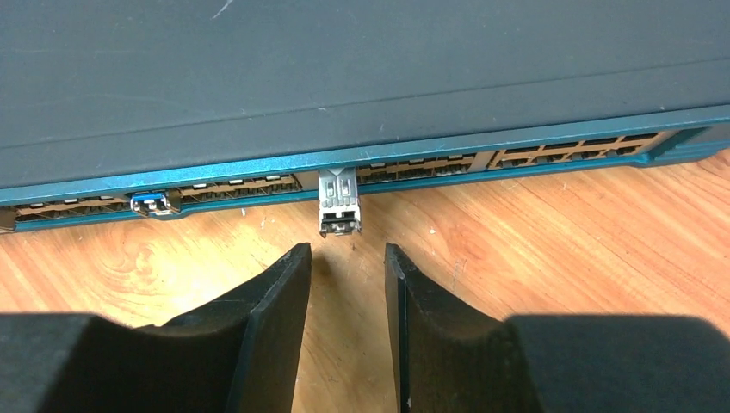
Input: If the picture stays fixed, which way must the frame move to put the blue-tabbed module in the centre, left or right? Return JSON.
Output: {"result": "left"}
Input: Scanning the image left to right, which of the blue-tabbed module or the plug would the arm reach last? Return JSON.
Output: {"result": "the plug"}
